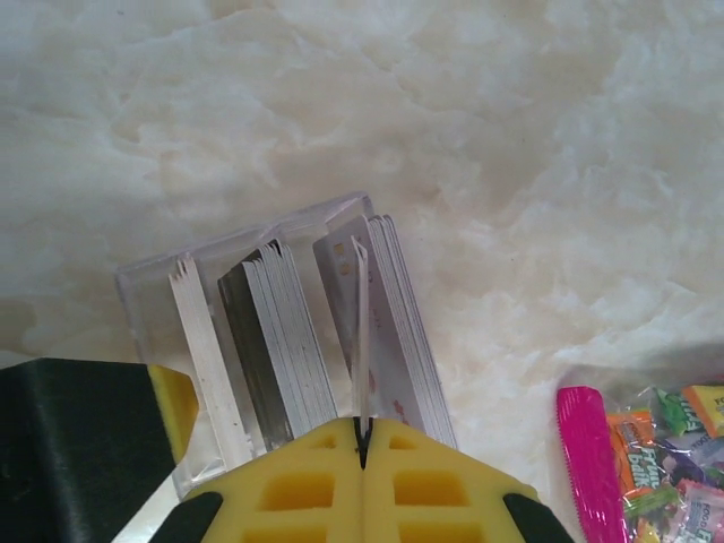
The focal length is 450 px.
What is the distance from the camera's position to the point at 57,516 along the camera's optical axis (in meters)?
0.120

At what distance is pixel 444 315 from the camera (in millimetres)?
237

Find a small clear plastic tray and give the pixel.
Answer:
[147,296]

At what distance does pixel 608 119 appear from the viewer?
26.0 cm

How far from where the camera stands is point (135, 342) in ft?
0.692

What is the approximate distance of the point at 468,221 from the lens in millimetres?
242

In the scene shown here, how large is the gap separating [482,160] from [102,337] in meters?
0.214

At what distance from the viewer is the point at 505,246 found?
245mm

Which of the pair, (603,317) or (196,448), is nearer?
(196,448)

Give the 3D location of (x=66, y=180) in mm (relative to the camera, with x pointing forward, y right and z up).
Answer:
(209, -141, 46)

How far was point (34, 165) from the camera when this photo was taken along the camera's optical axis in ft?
0.680

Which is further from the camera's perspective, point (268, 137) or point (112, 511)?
point (268, 137)

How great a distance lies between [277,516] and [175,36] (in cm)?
23.7

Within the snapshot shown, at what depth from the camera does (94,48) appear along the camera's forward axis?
0.703ft

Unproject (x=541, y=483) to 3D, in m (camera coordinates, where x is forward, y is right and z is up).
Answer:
(0.241, 0.098, -0.113)

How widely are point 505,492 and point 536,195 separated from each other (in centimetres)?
21.6

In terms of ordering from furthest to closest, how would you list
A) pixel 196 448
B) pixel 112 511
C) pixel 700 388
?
pixel 700 388 → pixel 196 448 → pixel 112 511

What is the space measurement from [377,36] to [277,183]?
9.8cm
